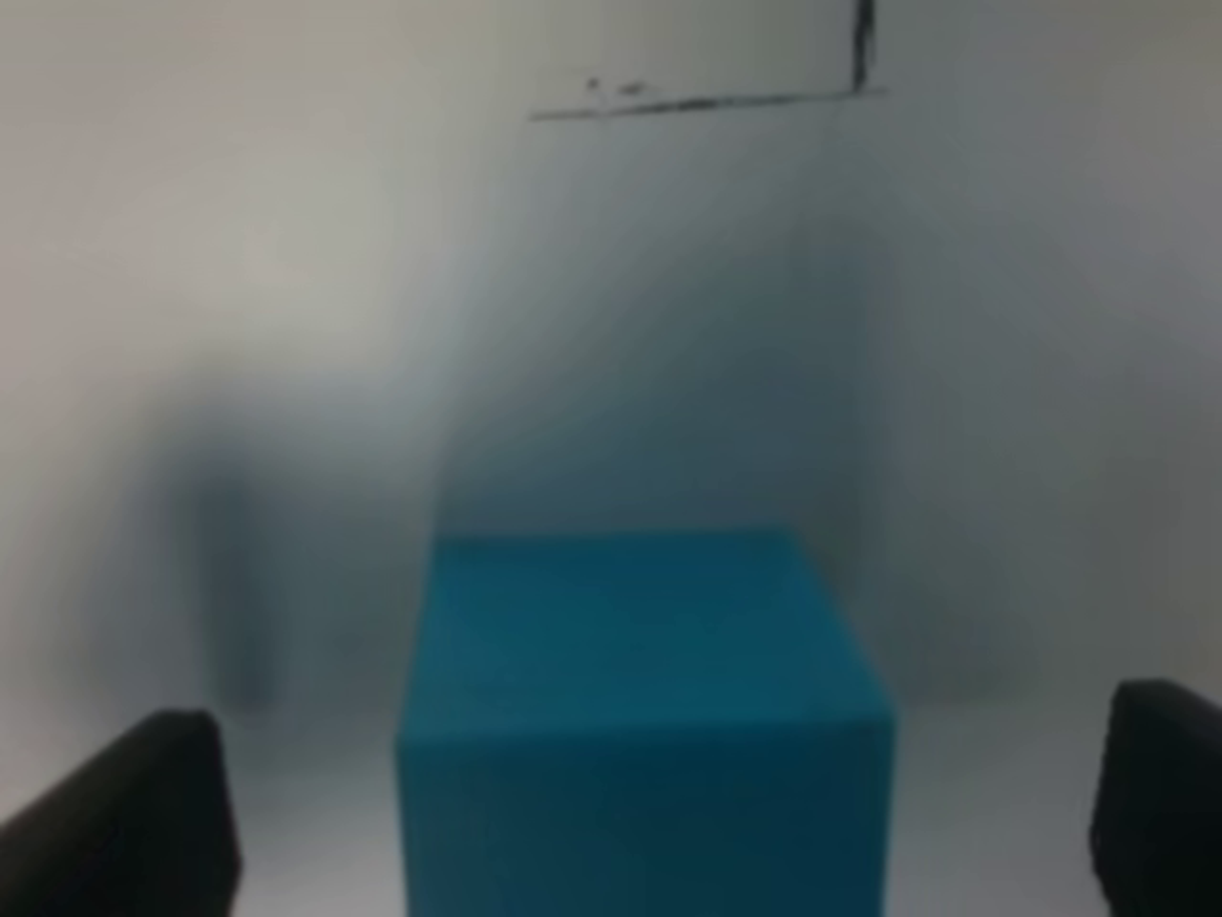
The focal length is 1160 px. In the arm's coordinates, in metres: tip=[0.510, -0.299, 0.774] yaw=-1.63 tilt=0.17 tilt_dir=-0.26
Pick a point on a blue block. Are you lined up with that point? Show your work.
Blue block: at (652, 726)
Going straight down, the gripper lands at: (639, 749)
Offset right in the image ≈ -0.001 m
Offset up in the image ≈ 0.013 m
Image right, in the arm's axes = (cos(yaw), sin(yaw)) = (cos(-1.63), sin(-1.63)) = (-0.059, -0.998)
Image up, in the arm's axes = (-sin(yaw), cos(yaw)) = (0.998, -0.059)
Move = offset right × image right + offset up × image up = -0.001 × (-0.059, -0.998) + 0.013 × (0.998, -0.059) = (0.013, 0.000) m
Goal = tip + move = (0.510, -0.299) + (0.013, 0.000) = (0.523, -0.299) m
Length of the move = √(0.013² + 0.000²) = 0.013 m
Lined up (within 0.02 m)? 0.013 < 0.02, so yes
